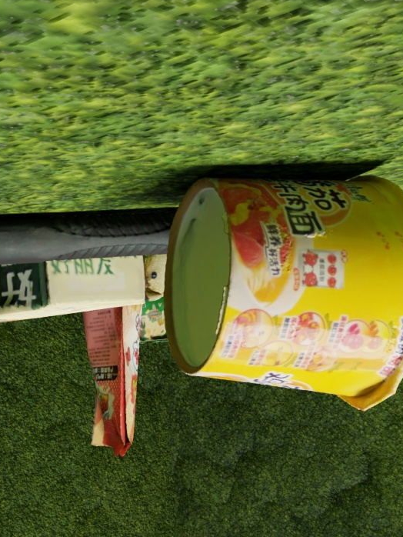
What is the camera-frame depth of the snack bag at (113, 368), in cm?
73.7
